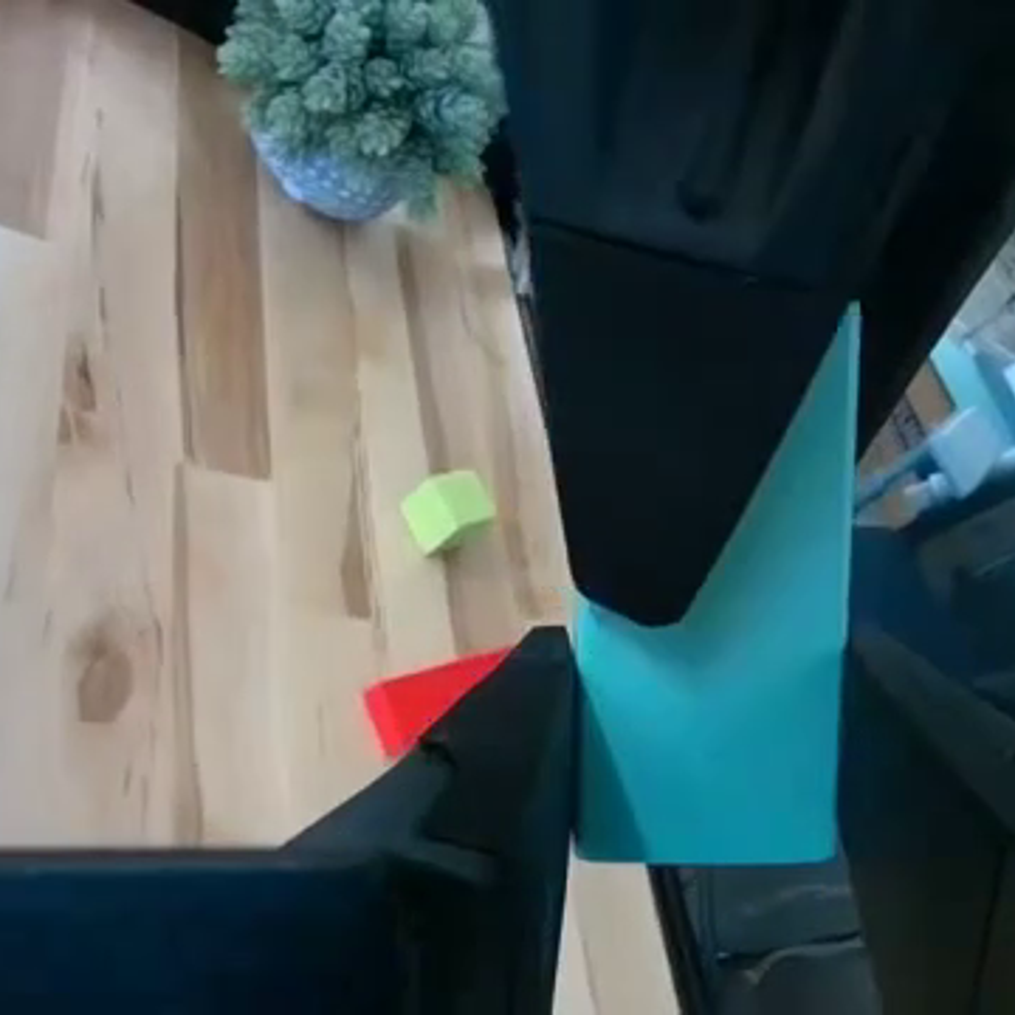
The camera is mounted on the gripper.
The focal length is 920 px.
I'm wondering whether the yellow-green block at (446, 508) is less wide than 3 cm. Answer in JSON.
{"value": false}
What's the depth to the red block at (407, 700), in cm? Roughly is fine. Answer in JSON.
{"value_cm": 40}
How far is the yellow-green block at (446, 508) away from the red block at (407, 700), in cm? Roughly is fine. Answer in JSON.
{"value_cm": 10}
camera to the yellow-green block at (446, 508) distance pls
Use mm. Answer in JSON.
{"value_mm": 451}
